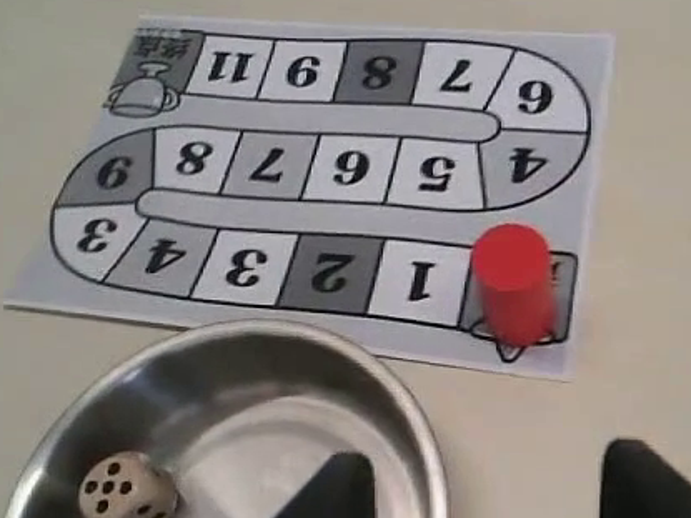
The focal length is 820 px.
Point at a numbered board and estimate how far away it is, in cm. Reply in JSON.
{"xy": [313, 174], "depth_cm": 45.2}
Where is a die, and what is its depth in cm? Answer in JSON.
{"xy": [129, 498], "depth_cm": 34.3}
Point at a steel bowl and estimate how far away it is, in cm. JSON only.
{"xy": [240, 407], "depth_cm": 38.7}
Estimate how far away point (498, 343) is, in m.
0.388
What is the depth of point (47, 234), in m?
0.454
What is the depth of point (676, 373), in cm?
37.0
